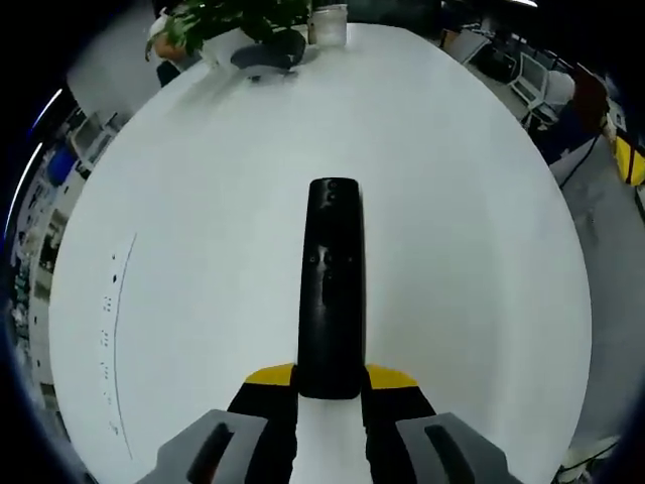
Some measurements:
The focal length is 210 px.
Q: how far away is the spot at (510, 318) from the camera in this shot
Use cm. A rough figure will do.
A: 13cm
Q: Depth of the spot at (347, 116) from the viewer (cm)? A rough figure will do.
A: 21cm
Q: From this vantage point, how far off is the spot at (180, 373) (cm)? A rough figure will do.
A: 12cm
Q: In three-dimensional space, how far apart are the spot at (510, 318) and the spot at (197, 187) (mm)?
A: 324mm
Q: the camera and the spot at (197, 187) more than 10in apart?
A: no
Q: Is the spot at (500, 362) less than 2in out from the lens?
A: no
